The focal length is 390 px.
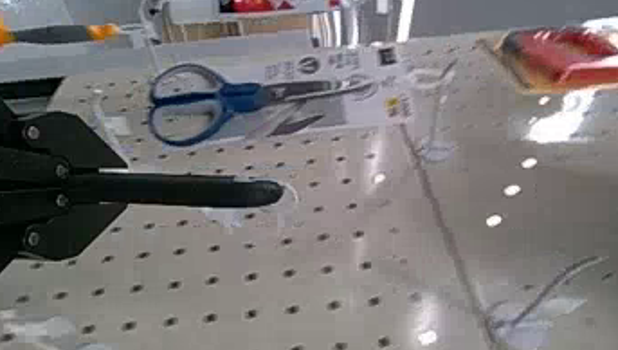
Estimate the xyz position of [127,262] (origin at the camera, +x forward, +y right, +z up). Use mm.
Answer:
(298, -144, -70)

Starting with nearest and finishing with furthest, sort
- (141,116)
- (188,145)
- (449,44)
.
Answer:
(188,145) < (141,116) < (449,44)

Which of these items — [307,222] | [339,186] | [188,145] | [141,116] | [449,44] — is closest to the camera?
[188,145]

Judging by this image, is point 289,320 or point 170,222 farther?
point 170,222

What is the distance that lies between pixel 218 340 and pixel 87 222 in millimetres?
167

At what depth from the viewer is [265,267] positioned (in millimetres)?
294

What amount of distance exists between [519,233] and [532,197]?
0.143 ft

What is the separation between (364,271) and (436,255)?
2.26 inches

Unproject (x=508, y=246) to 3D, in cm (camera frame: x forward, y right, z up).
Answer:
(30.6, 15.3, -5.5)

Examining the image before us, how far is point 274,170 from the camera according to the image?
0.365m

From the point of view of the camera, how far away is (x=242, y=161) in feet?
1.230

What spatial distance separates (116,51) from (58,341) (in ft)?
1.352

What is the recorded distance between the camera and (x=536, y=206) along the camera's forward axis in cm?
33.2

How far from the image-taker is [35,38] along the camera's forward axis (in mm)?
419

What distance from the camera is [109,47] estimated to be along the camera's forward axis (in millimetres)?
534

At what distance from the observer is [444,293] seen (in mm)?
280

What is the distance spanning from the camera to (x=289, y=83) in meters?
0.308

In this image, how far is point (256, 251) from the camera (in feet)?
0.998

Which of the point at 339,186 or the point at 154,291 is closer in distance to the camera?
the point at 154,291

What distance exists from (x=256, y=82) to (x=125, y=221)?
164 mm

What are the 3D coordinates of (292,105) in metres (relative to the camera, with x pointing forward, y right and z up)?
(0.302, -0.013, 0.053)

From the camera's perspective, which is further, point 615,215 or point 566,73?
point 615,215

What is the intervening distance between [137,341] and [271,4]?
13.86 inches
